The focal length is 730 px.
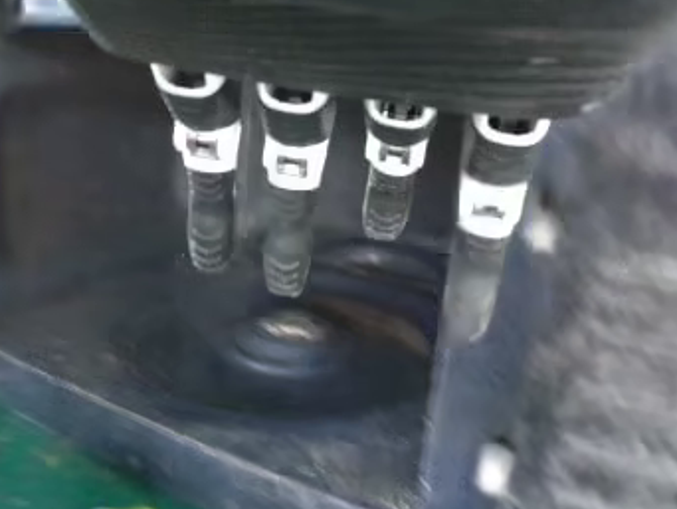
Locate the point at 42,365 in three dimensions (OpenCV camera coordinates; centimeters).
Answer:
(-17.7, 6.7, 40.9)

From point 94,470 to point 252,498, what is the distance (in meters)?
0.104

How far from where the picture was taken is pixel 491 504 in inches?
10.49

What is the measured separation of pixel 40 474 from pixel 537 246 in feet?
0.986

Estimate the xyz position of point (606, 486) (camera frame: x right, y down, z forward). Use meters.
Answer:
(0.082, 0.071, 0.206)

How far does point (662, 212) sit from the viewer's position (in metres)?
0.184

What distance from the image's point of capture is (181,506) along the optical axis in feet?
1.189

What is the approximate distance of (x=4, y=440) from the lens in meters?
0.395

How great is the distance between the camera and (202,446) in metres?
0.346

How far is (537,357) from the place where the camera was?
0.686 feet

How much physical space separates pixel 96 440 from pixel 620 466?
0.292 metres

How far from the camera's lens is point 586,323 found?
19.9 centimetres

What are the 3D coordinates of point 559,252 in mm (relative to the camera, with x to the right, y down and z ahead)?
(63, 0, 201)

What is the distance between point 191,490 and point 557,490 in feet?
0.680

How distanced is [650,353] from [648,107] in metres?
0.068

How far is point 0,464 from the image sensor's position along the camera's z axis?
1.227ft

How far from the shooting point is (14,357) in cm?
41.4

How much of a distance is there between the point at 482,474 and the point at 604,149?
135mm
